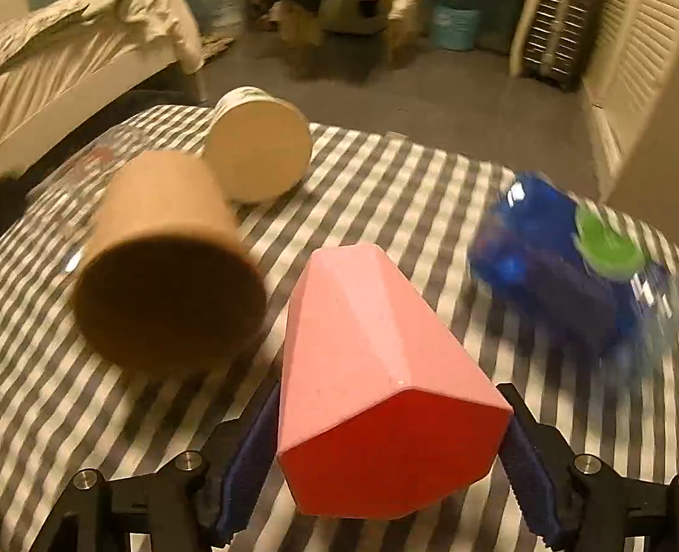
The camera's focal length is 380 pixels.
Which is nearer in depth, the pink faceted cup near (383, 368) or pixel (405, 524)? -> pink faceted cup near (383, 368)
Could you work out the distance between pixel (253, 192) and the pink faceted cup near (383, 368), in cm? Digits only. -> 18.4
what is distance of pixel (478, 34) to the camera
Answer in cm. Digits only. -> 194.6
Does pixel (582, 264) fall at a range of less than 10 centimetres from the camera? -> nope
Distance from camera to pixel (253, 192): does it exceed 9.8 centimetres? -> yep
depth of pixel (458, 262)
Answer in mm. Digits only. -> 211
